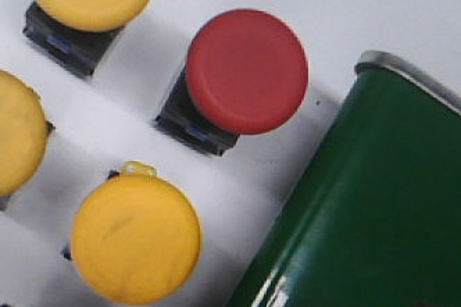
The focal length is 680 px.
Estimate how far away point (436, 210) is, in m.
0.223
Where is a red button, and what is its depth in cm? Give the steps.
Position in the image: (246, 60)
Edges: (247, 10), (247, 134)
Apparent size = 134 - 10 = 124 px
True size ≈ 3.7 cm
Depth = focal length · true size / apparent size = 680 · 3.7 / 124 = 20.3 cm
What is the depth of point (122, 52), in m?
0.273
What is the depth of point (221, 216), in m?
0.279
